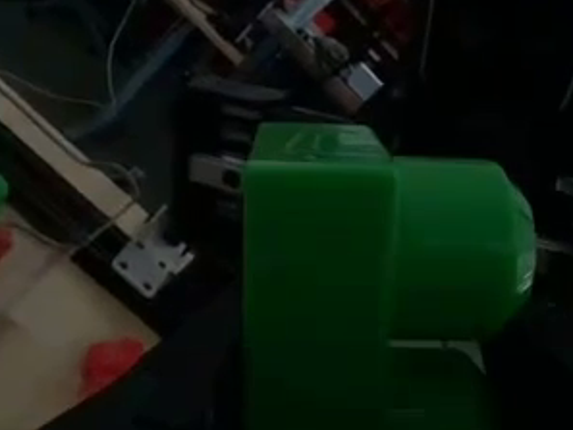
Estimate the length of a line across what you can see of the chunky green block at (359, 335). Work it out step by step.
Real size ≈ 3.4 cm
Edge pixels: (244, 335), (489, 335)
Size in pixels = 489 - 244 = 245 px
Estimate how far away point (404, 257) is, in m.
0.082
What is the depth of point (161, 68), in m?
2.903
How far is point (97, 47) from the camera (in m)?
3.286
